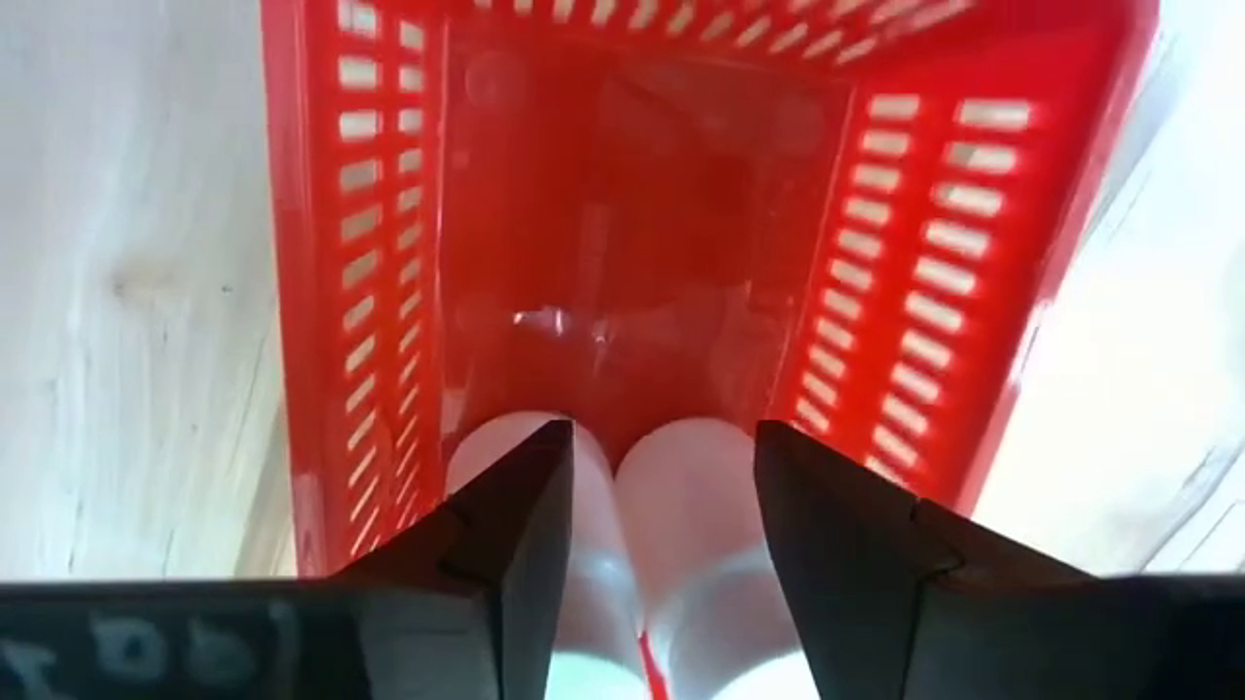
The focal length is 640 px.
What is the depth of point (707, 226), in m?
0.142
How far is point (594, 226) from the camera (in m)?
0.139
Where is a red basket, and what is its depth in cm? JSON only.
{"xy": [654, 212], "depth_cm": 14.0}
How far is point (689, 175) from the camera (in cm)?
13.7
